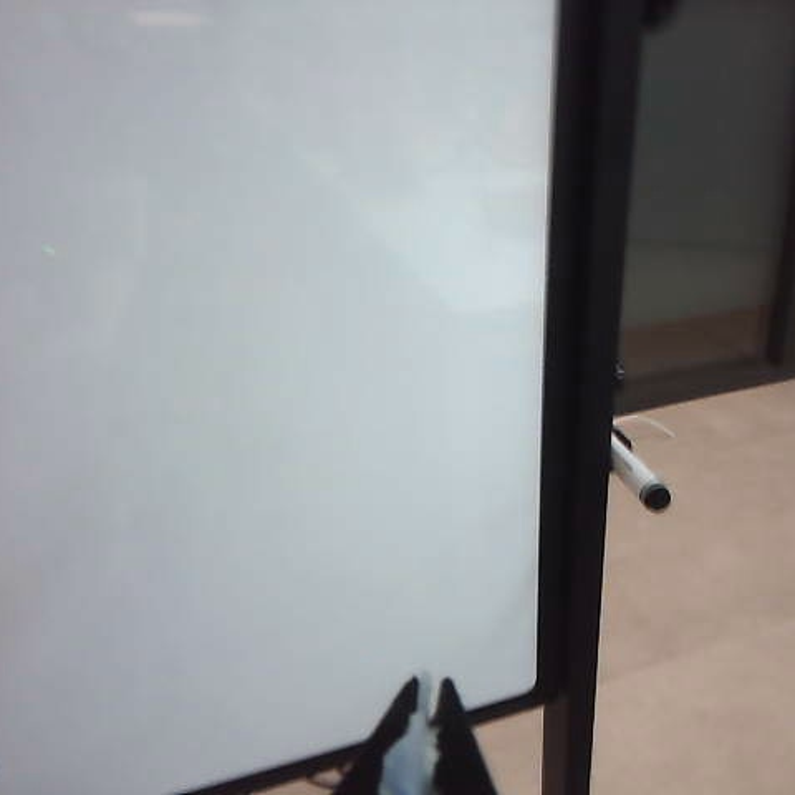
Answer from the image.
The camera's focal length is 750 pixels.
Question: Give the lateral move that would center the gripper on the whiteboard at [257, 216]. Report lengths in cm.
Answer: left by 9.8 centimeters

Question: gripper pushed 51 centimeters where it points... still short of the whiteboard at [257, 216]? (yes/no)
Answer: no

